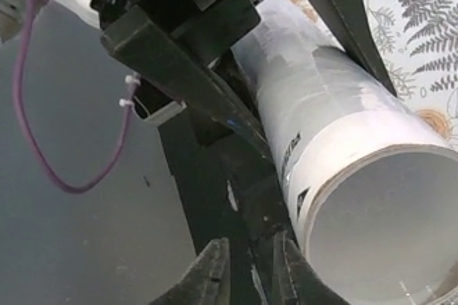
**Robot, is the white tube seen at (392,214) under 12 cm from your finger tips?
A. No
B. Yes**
B. Yes

